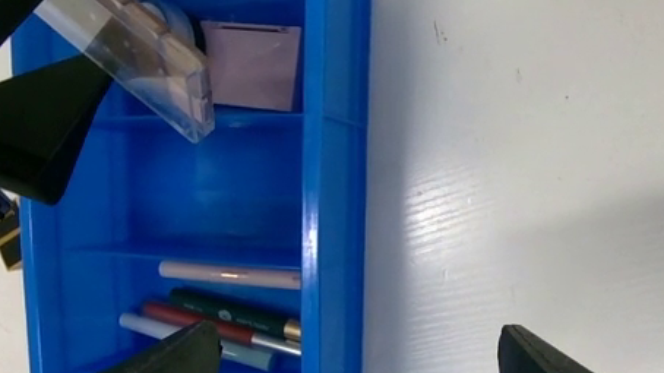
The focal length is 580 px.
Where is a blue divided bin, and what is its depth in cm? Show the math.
Pixel: (269, 192)
Endpoints: (23, 241), (362, 248)
Apparent size = √((362 − 23)² + (248 − 241)²) = 339 px
True size ≈ 20.8 cm
Distance from the camera = focal length × true size / apparent size = 580 × 20.8 / 339 = 35.6 cm
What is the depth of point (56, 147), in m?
0.25
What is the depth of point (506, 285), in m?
0.34
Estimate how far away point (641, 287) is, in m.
0.32
